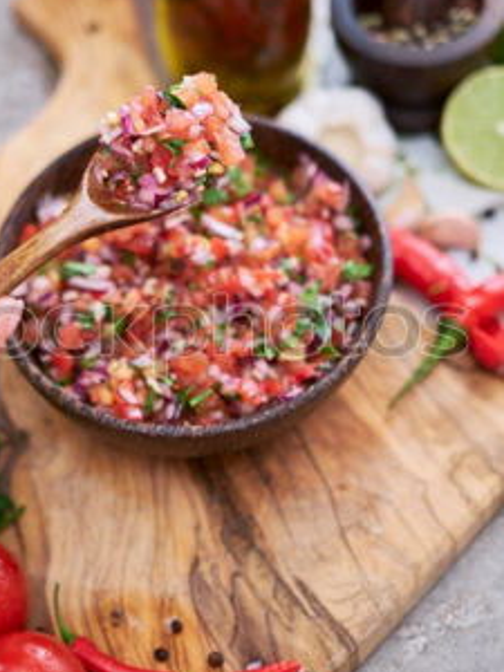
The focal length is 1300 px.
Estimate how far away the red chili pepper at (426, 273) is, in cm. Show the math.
Edges: (390, 233), (470, 287)
Real size: about 4.3 cm
Size in pixels = sqrt((470 - 390)^2 + (287 - 233)^2) = 97 px
Distance = focal length * real size / size in pixels = 1300 * 4.3 / 97 = 57.6 cm
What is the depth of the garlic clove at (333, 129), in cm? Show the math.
Edges: (299, 96), (398, 171)
Real size: about 5.9 cm
Size in pixels = sqrt((398 - 299)^2 + (171 - 96)^2) = 124 px
Distance = focal length * real size / size in pixels = 1300 * 5.9 / 124 = 61.9 cm
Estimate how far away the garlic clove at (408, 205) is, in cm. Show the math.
Edges: (407, 176), (407, 227)
Real size: about 2.4 cm
Size in pixels = 227 - 176 = 51 px
Distance = focal length * real size / size in pixels = 1300 * 2.4 / 51 = 61.2 cm
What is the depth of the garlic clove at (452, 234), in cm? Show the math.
Edges: (414, 227), (481, 236)
Real size: about 3.1 cm
Size in pixels = sqrt((481 - 414)^2 + (236 - 227)^2) = 68 px
Distance = focal length * real size / size in pixels = 1300 * 3.1 / 68 = 59.3 cm
